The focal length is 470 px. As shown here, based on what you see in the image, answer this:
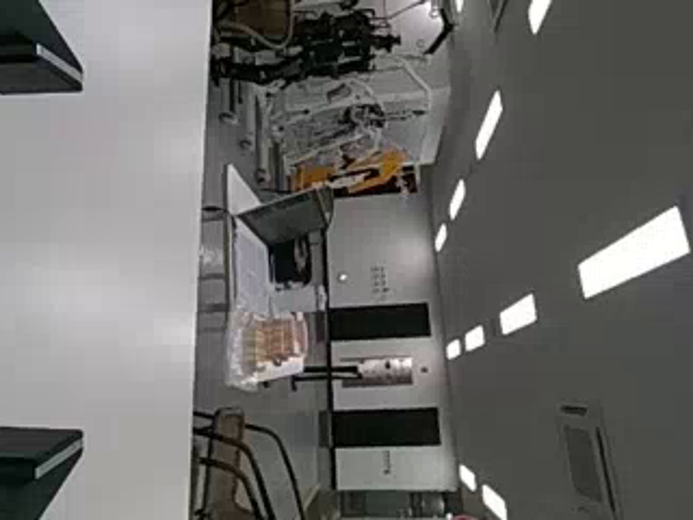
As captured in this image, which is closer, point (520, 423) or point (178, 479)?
point (178, 479)

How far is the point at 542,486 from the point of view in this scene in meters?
5.04

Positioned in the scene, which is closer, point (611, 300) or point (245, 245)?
point (245, 245)

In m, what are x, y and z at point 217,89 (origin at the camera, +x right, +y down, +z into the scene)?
(-0.989, -1.303, 3.518)

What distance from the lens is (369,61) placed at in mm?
3457

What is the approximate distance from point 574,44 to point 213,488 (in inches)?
155.11

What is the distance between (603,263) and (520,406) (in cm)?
279.6

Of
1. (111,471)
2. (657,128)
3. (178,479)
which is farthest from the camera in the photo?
(657,128)

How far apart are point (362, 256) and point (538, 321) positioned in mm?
4196

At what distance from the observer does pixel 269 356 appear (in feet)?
4.33

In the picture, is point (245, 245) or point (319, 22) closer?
point (245, 245)

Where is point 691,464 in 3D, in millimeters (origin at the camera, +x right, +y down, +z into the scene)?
(1870, 1116, 2711)

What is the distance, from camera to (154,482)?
49.0 centimetres

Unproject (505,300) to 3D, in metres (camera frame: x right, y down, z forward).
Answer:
(1.946, 0.495, 5.973)

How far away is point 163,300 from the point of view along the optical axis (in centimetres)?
54.9

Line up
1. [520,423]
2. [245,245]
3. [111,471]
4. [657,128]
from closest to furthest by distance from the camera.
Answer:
[111,471], [245,245], [657,128], [520,423]

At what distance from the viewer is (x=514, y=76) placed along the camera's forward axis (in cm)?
517.2

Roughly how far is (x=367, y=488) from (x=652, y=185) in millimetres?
7524

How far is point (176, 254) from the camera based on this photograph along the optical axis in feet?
1.95

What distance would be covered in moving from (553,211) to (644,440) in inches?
78.67

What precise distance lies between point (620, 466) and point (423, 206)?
231.24 inches

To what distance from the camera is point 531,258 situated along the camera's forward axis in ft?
16.32

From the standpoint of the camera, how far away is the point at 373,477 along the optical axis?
28.448 ft
